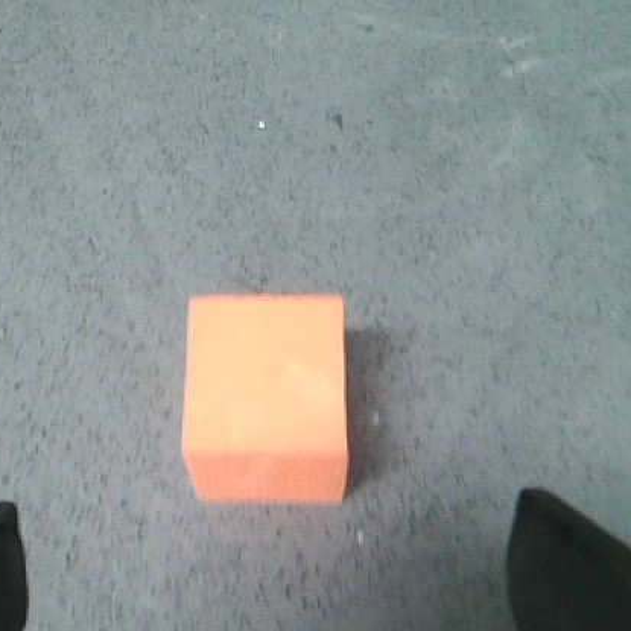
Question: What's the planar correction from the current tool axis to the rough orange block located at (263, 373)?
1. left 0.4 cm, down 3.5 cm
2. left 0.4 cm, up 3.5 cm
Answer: 1.

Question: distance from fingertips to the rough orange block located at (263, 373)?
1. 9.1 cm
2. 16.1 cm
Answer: 2.

